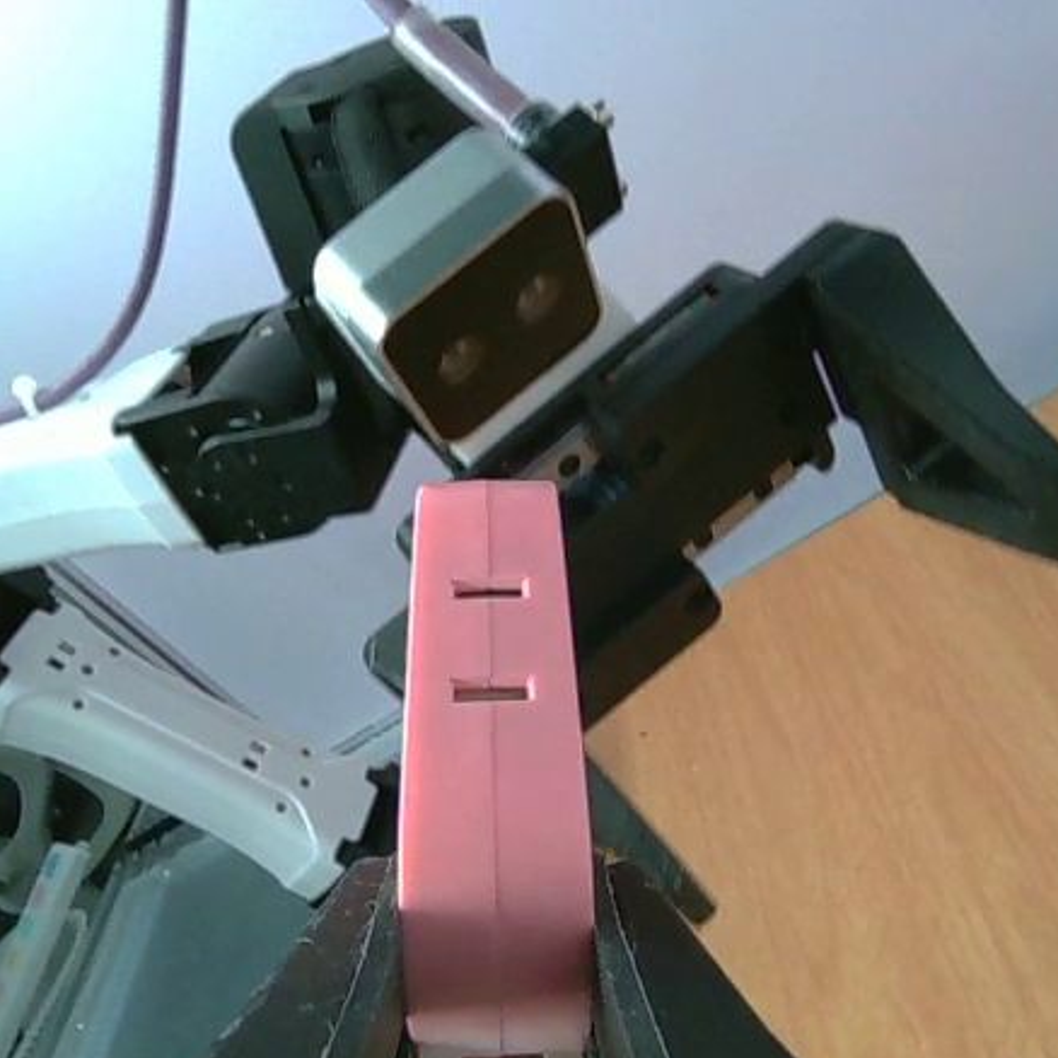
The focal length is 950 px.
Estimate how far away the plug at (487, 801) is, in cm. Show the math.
Physical span ≈ 1.6 cm
Opposite edges: (398, 804), (587, 798)
Span in pixels = sqrt((587 - 398)^2 + (804 - 798)^2) = 189 px
Depth = focal length * physical span / span in pixels = 950 * 1.6 / 189 = 8.0 cm
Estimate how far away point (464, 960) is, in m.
0.078
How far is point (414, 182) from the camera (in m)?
0.163
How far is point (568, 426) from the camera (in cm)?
21.6
